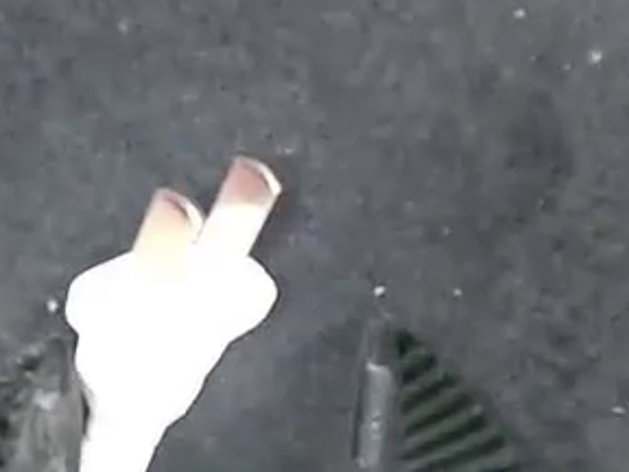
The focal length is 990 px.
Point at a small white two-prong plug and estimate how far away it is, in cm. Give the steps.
Position in the image: (153, 326)
Edge pixels: (85, 271), (213, 366)
Span in the image = √((213 - 85)² + (366 - 271)²) = 159 px
Physical span ≈ 2.0 cm
Depth = focal length · physical span / span in the image = 990 · 2.0 / 159 = 12.5 cm
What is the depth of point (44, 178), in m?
0.114
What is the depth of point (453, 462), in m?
0.098
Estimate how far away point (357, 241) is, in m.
0.120
